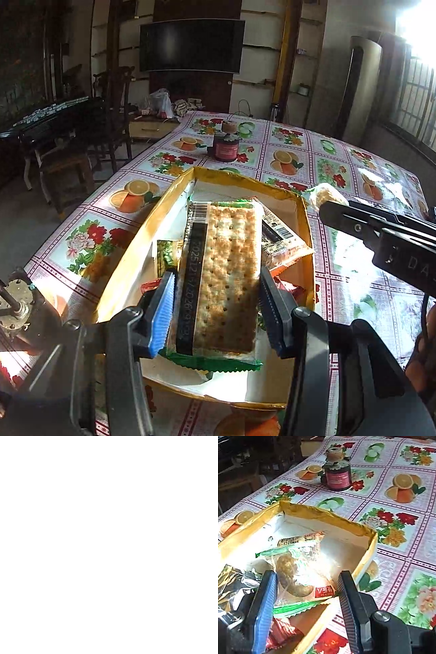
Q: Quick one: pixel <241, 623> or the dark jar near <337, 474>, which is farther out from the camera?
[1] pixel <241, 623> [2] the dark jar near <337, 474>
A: [2]
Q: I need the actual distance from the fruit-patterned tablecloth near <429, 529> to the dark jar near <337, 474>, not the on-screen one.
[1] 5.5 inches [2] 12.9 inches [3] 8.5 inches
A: [3]
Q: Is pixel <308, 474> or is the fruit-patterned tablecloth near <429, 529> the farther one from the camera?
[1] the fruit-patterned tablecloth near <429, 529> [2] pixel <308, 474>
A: [2]
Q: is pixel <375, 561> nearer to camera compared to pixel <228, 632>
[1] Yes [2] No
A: [2]
